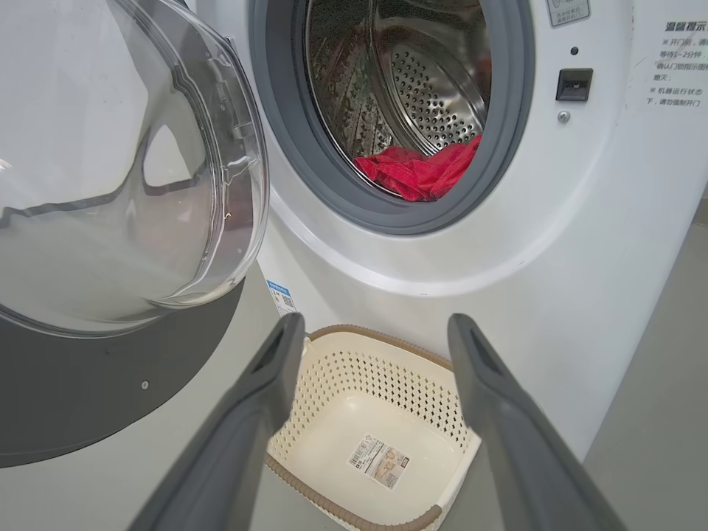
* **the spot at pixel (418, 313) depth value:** 19 in
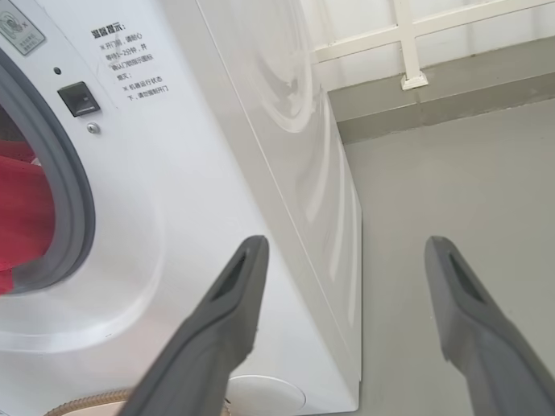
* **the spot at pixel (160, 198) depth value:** 13 in
